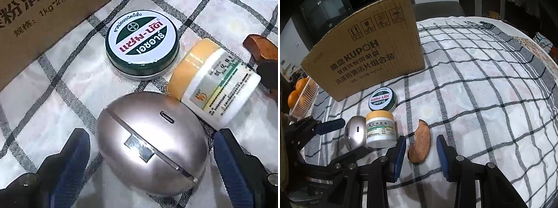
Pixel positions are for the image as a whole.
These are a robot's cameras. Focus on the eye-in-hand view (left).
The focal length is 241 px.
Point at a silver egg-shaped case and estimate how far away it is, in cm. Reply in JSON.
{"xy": [153, 142], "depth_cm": 11.0}
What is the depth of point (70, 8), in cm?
16.2
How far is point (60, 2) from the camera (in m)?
0.150
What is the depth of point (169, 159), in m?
0.107
